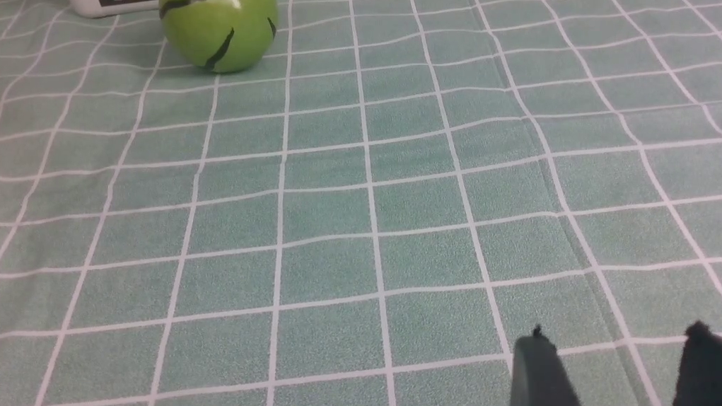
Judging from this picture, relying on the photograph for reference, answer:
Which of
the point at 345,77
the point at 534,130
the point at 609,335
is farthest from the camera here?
the point at 345,77

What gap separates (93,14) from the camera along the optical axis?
1.723ft

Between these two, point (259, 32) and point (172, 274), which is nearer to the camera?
point (172, 274)

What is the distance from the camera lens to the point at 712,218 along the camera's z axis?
0.304 m

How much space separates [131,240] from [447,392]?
0.180 meters

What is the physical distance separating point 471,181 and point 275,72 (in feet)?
0.573

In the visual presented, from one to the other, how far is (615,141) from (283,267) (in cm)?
19.3

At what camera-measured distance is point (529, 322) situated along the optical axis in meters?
0.269

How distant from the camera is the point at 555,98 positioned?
0.388 m

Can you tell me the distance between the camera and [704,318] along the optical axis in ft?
0.863

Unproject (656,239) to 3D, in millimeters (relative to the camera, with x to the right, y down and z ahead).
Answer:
(136, 17, 297)

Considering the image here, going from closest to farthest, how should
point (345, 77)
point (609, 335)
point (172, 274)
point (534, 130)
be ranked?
1. point (609, 335)
2. point (172, 274)
3. point (534, 130)
4. point (345, 77)

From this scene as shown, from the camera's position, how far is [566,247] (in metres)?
0.298

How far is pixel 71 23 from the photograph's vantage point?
1.733 ft

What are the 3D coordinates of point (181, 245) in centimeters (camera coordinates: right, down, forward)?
(-9.1, 2.2, 32.2)

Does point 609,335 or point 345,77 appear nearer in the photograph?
point 609,335

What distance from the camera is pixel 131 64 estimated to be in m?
0.468

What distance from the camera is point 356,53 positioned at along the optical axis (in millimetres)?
452

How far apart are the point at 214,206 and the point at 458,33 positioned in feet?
0.734

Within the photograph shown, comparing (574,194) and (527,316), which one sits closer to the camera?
(527,316)

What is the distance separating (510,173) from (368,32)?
0.187 m

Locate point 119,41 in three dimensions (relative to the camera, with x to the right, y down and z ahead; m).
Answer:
(-0.186, -0.124, 0.496)

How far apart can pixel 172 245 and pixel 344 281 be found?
3.67 inches
